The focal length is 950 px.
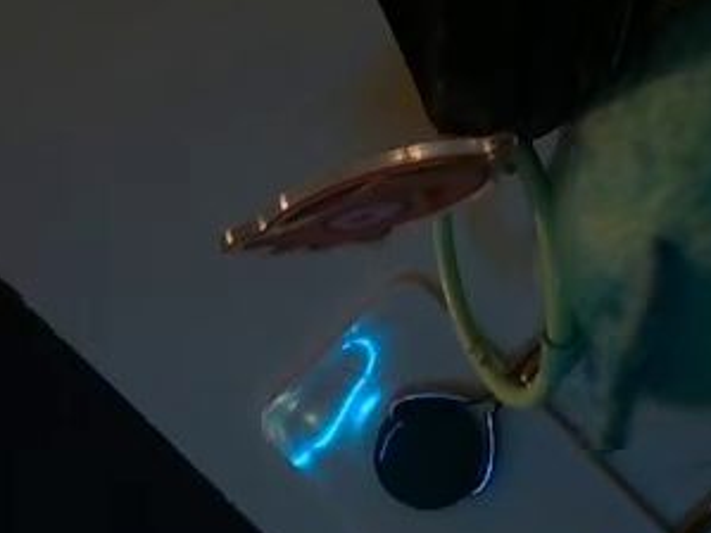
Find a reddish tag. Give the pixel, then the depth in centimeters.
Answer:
[372, 191], 10.8 centimeters

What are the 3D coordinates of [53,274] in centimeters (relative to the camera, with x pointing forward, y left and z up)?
(19.4, 6.0, -0.2)

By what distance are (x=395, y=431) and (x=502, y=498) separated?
0.025 m

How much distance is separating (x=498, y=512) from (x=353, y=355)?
0.141 ft

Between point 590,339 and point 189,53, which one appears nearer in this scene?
point 590,339

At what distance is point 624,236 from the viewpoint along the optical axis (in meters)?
0.089

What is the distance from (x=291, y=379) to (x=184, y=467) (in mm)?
30

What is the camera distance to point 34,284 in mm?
195

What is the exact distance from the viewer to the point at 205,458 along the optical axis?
0.648 feet

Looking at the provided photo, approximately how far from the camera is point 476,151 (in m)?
0.097

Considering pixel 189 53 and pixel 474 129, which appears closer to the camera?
pixel 474 129

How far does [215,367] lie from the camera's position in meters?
0.193

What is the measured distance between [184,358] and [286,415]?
0.077 ft

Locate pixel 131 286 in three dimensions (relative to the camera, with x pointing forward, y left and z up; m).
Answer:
(0.192, 0.044, -0.004)

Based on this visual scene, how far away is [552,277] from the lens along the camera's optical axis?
0.324 ft

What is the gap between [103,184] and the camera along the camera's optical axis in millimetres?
189

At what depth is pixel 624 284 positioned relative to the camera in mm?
90

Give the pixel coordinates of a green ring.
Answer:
(495, 331)
